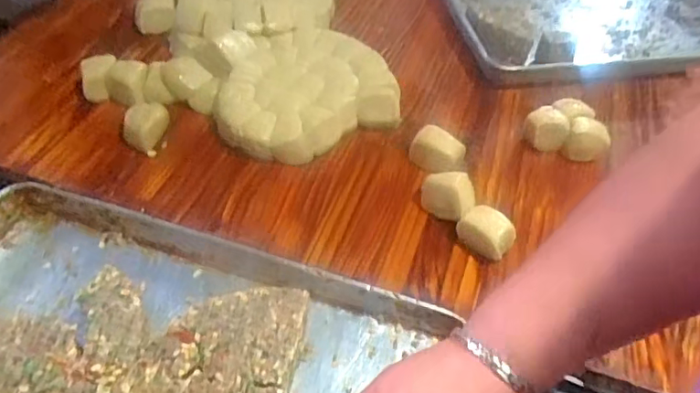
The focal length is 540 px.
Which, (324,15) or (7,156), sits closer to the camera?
(7,156)

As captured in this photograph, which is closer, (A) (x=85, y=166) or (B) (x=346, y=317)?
(B) (x=346, y=317)

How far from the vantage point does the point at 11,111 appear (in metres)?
0.774

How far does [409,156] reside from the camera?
74.5 centimetres

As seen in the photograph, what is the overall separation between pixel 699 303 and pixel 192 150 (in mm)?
607

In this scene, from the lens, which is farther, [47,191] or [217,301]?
[47,191]

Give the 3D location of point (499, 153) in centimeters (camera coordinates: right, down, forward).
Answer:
(21.2, -6.2, 76.2)

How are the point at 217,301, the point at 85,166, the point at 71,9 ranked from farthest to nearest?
the point at 71,9 > the point at 85,166 > the point at 217,301

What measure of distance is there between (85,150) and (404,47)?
0.533 meters

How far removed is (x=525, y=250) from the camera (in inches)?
26.40

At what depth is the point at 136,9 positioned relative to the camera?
91.8 cm

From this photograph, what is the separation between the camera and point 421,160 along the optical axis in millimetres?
740

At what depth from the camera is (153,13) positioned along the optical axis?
906 mm

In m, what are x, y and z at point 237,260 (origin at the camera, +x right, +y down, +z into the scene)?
(-0.136, 0.078, 0.648)

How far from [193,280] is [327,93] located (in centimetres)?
32.1

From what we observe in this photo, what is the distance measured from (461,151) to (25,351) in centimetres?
55.2

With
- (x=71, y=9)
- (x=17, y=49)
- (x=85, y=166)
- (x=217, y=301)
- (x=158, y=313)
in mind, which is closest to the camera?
(x=217, y=301)

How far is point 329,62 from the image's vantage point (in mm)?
827

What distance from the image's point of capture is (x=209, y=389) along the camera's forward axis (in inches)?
20.35

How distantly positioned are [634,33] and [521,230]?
1.842ft

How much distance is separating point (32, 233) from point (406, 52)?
626 millimetres

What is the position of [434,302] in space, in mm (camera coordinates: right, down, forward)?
(96, 121, 613)

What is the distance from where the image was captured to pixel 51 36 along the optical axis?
0.919m
